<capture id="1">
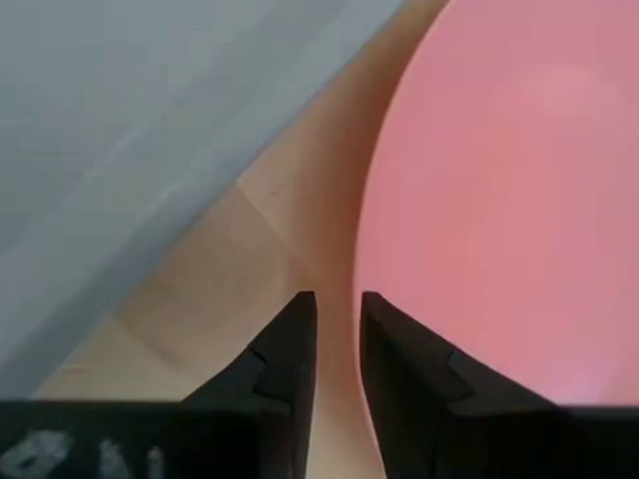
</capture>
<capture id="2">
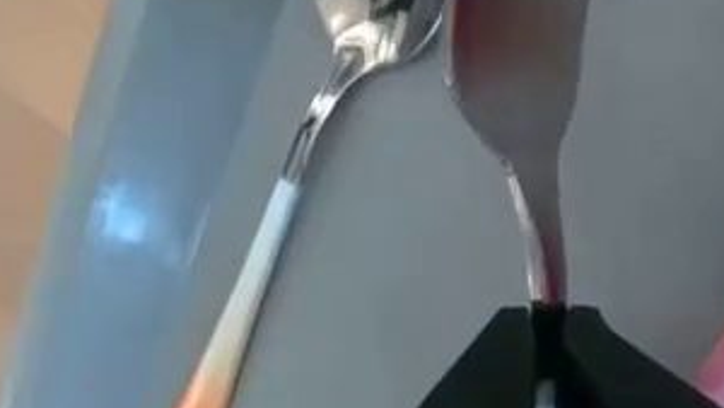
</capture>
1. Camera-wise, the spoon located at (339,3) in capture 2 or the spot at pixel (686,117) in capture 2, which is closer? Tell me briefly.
Looks like the spot at pixel (686,117) in capture 2.
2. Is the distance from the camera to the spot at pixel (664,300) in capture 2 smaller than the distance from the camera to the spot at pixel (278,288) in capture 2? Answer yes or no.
Yes.
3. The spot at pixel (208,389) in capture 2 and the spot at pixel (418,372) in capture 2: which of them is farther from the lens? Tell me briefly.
Farther: the spot at pixel (208,389) in capture 2
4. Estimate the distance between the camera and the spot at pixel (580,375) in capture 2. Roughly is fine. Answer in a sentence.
That's 8 centimetres.
